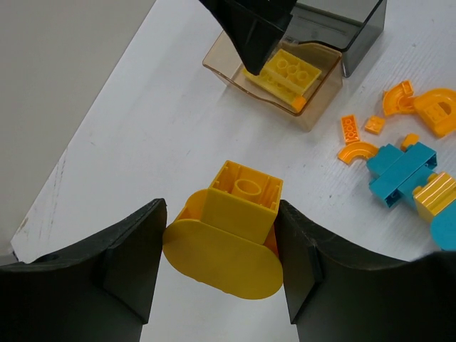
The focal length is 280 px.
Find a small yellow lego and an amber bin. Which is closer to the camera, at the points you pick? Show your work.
Small yellow lego: pixel (374, 125), depth ≈ 31.0 cm
Amber bin: pixel (222, 60), depth ≈ 38.5 cm
Depths: 31.0 < 38.5
Answer: small yellow lego
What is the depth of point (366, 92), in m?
0.33
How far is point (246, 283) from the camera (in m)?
0.14
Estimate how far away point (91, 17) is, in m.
0.47
